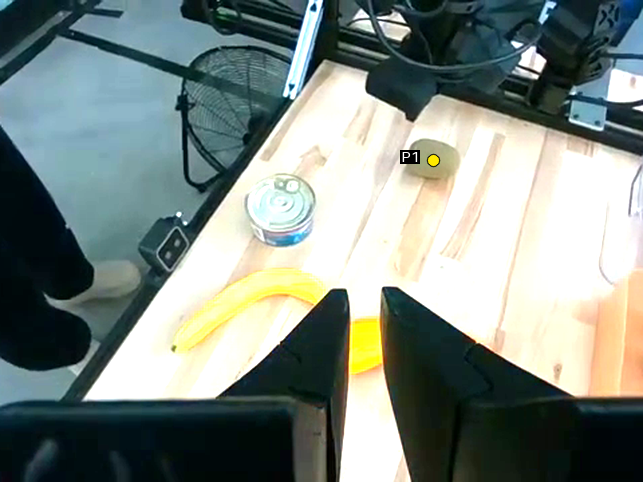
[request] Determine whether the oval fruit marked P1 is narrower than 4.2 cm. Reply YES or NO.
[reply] NO.
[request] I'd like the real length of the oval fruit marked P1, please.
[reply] 7.7 cm.
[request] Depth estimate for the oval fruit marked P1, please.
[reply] 59.6 cm.
